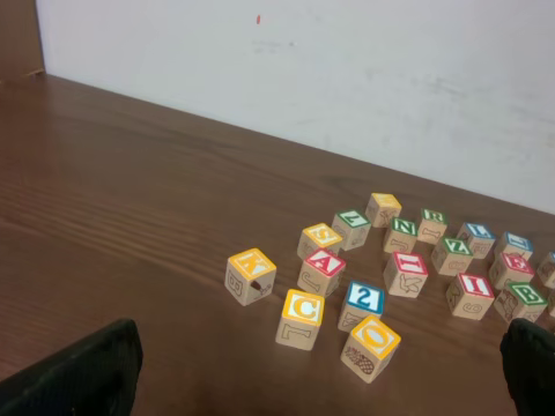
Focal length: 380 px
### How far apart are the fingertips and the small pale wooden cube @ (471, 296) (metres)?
0.288m

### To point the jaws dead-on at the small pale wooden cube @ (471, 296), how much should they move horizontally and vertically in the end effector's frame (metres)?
right: 0.140m / down: 0.151m

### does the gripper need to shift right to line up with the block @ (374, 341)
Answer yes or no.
yes

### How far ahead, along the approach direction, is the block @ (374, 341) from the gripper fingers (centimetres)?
13.0cm

